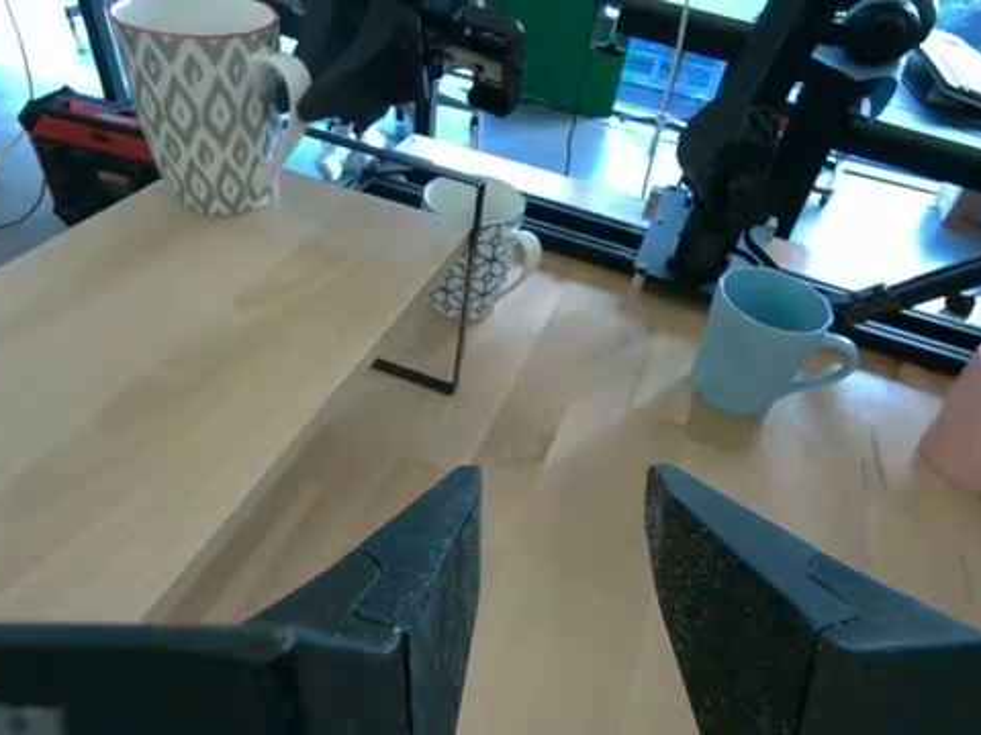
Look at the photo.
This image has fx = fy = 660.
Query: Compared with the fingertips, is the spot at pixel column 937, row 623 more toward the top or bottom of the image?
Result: Bottom
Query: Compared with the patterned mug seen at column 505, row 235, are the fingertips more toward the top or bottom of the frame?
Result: Bottom
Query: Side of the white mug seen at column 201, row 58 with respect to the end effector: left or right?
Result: Left
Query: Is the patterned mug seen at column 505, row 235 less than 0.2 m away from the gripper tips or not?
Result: No
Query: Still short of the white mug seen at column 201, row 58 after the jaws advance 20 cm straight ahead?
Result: Yes
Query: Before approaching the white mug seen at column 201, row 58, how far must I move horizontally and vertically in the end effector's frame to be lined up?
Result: 0.162 m to the left, 0.093 m up
